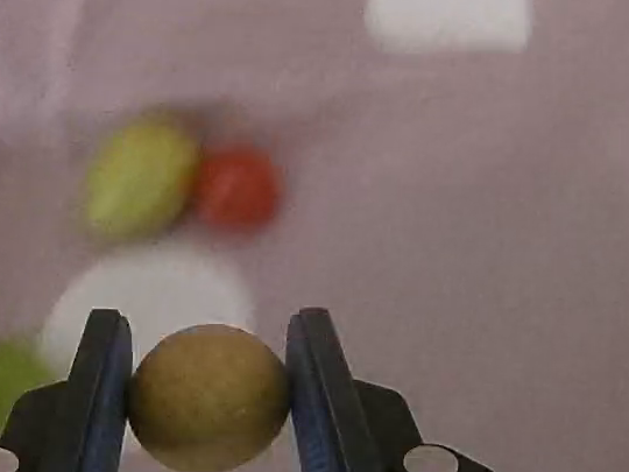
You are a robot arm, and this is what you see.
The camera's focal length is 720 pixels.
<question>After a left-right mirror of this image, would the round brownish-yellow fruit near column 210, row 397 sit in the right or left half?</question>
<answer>Right.</answer>
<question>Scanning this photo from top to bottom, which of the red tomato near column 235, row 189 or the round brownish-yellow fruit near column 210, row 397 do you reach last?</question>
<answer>The round brownish-yellow fruit.</answer>
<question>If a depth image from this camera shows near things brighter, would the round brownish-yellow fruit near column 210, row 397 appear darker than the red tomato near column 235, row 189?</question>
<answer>No.</answer>
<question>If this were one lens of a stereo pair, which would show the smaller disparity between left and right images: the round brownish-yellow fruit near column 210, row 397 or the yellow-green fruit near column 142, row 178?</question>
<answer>The yellow-green fruit.</answer>
